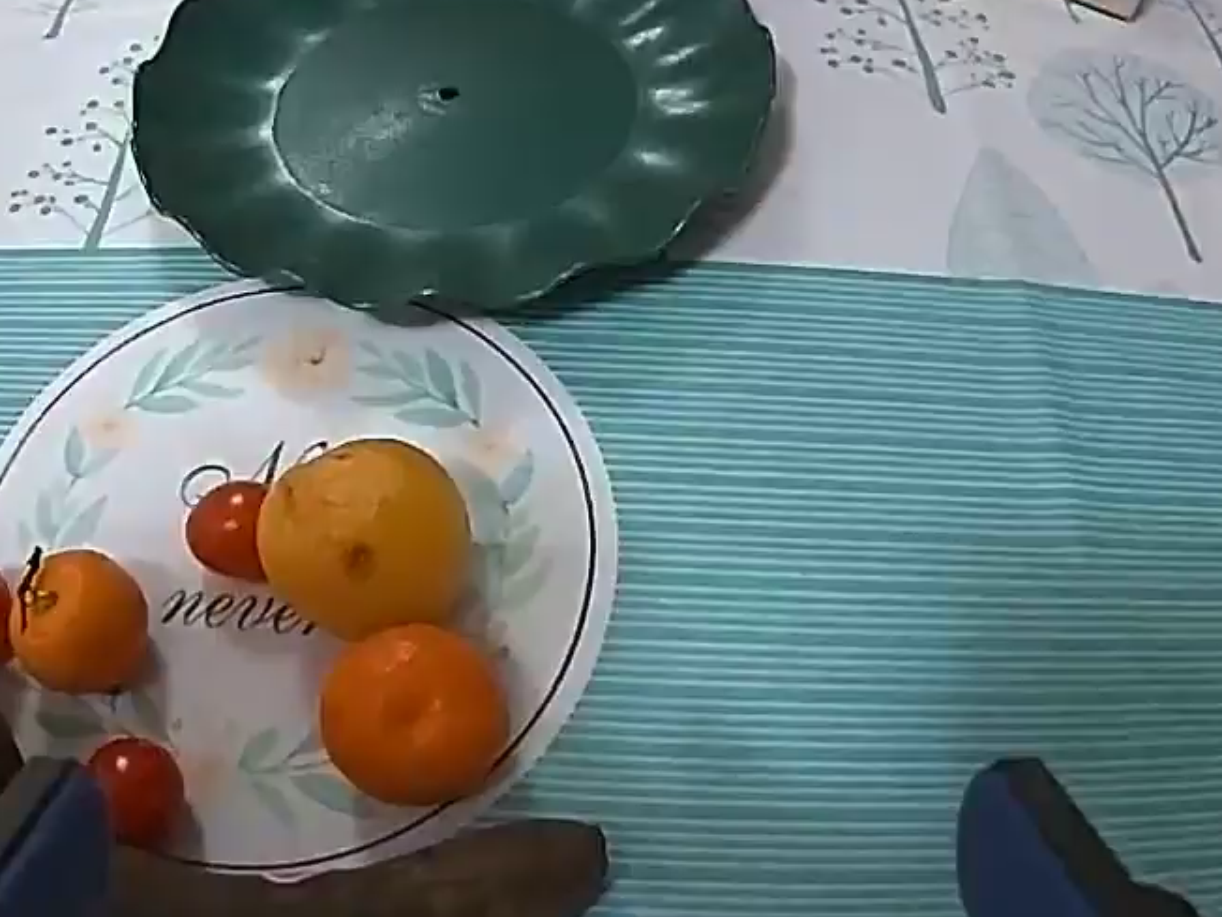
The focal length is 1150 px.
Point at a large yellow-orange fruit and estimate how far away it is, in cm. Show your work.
Pixel: (364, 537)
Opposite edges: (259, 557), (469, 521)
Size in the image = sqrt((469 - 259)**2 + (557 - 521)**2) = 213 px
Real size ~ 5.4 cm
Distance from the camera = focal length * real size / size in the image = 1150 * 5.4 / 213 = 29.2 cm
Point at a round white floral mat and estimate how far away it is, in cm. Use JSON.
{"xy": [154, 415], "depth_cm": 35.2}
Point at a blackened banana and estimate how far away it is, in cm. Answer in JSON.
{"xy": [360, 912], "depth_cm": 24.1}
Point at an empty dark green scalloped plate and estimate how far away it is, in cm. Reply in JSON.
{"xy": [454, 96], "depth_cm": 41.7}
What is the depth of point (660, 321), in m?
0.365
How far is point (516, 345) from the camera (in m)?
0.362
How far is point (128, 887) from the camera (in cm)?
24.8
